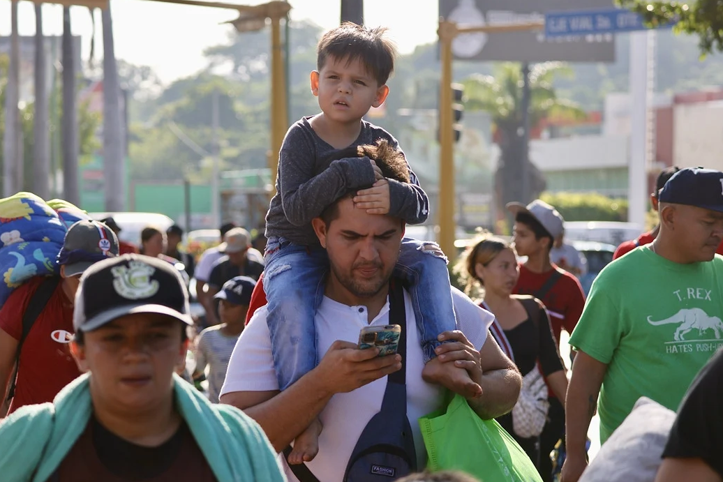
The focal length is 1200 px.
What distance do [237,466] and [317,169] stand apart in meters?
1.55

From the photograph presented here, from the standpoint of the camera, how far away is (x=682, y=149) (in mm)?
60441

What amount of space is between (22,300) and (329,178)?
2215 millimetres

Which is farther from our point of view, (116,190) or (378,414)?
(116,190)

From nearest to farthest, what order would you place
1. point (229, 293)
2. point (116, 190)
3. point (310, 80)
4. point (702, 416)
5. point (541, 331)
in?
1. point (702, 416)
2. point (310, 80)
3. point (541, 331)
4. point (229, 293)
5. point (116, 190)

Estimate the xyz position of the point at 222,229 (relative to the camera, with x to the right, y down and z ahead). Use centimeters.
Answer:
(-181, -15, 1570)

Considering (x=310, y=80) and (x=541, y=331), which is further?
(x=541, y=331)

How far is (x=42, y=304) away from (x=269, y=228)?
5.39ft

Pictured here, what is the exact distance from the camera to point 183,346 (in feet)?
10.0

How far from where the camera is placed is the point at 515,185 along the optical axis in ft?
214

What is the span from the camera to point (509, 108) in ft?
199

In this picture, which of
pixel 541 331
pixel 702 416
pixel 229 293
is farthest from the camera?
pixel 229 293

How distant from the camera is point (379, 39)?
4.63 m

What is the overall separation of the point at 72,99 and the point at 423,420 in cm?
3497

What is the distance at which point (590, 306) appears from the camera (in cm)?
520

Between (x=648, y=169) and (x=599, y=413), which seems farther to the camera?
(x=648, y=169)

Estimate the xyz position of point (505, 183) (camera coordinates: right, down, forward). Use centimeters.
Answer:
(786, -312, 6568)

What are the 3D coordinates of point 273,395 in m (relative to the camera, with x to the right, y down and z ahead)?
(-0.28, 0.50, 3.88)

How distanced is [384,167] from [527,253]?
4.88 metres

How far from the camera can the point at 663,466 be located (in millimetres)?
2813

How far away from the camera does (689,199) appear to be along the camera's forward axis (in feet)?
16.4

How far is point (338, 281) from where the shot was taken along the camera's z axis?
3962mm

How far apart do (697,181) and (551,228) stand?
394 centimetres
